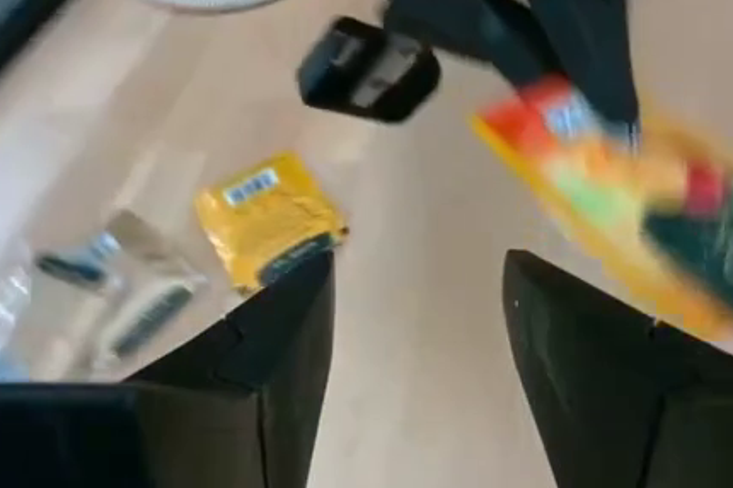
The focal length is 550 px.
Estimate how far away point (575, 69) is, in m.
0.143
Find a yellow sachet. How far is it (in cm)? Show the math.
Pixel: (266, 224)
Endpoints: (213, 249), (320, 191)
Size in the image = √((320 − 213)² + (249 − 191)²) = 122 px
Physical size ≈ 6.6 cm
Distance from the camera = focal length × physical size / size in the image = 550 × 6.6 / 122 = 29.8 cm
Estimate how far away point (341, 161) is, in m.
0.325
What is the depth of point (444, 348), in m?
0.248
